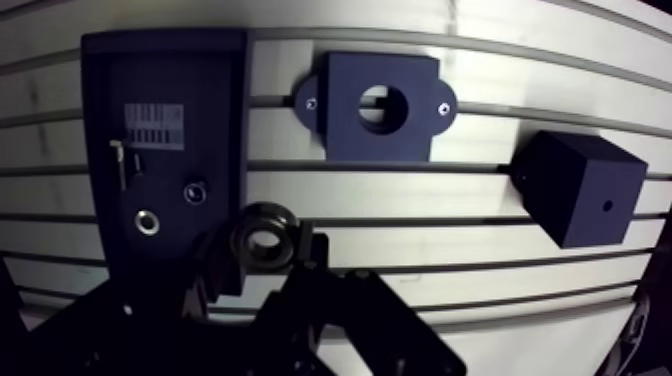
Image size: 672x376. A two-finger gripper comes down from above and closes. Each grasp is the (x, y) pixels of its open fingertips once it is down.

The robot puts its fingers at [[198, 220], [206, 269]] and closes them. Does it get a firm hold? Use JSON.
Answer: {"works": false, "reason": "misses"}

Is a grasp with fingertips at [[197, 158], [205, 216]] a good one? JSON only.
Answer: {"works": true}

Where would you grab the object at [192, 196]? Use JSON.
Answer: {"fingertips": [[178, 173], [219, 202]]}

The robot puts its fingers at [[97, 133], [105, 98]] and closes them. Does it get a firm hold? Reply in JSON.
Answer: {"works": false, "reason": "too_narrow"}

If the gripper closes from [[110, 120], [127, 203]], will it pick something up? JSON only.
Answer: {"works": false, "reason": "finger_hits_object"}

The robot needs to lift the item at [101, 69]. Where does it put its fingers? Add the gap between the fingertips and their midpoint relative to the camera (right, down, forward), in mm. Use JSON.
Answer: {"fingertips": [[86, 171], [154, 154]], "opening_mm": 71, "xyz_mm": [-170, -28, 270]}

